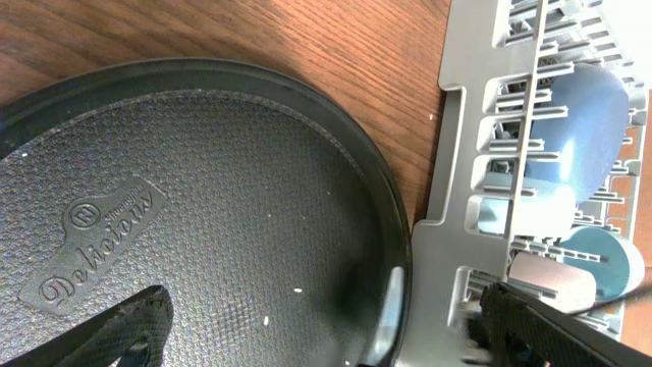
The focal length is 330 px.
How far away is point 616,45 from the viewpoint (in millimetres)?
487

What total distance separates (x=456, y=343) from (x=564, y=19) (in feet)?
1.38

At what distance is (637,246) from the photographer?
0.72 meters

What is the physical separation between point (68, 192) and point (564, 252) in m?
0.66

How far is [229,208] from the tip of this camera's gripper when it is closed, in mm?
157

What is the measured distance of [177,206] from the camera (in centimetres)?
21.3

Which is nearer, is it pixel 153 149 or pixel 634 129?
pixel 153 149

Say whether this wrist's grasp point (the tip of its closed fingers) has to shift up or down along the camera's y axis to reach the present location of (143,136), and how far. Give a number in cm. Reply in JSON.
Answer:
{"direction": "up", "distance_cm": 6.3}

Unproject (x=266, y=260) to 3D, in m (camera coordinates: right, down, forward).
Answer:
(-0.048, 0.058, 0.254)

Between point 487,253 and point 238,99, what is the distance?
9.87 inches

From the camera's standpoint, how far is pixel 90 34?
0.18m

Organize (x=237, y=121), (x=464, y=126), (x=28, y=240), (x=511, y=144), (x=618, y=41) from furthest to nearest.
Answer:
(x=618, y=41) → (x=464, y=126) → (x=511, y=144) → (x=237, y=121) → (x=28, y=240)

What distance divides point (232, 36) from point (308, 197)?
5.22 inches

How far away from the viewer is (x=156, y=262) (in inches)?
8.18

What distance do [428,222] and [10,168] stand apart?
0.33 m

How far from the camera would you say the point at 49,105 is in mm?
163

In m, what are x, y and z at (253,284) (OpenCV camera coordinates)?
(-0.057, 0.076, 0.249)

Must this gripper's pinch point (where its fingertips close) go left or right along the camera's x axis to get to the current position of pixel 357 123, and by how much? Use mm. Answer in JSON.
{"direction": "right", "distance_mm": 25}

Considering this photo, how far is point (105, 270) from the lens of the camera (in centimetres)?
19.1

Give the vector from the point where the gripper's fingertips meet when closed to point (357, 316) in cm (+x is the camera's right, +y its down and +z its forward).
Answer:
(2.8, 9.3, 22.0)

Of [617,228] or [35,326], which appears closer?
[35,326]

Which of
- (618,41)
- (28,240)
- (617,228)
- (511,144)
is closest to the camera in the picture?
(28,240)

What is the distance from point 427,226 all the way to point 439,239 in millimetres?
19

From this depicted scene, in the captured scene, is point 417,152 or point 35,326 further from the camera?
point 417,152

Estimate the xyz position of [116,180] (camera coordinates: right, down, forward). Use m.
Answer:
(-0.124, -0.002, 0.192)

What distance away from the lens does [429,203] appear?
363 mm

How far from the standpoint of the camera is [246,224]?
243mm
